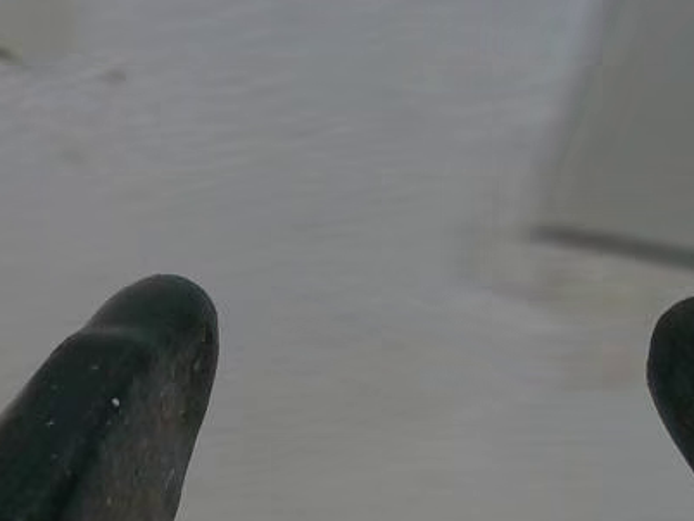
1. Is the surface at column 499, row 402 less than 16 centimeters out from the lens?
Nope.
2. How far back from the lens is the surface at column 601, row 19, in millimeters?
183 millimeters.
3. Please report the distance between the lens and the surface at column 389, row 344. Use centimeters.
22.9 centimeters.
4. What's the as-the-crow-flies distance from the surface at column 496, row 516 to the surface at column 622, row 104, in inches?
6.2 inches.
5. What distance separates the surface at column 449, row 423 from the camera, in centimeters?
24.2 centimeters.
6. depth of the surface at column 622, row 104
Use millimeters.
193 millimeters.
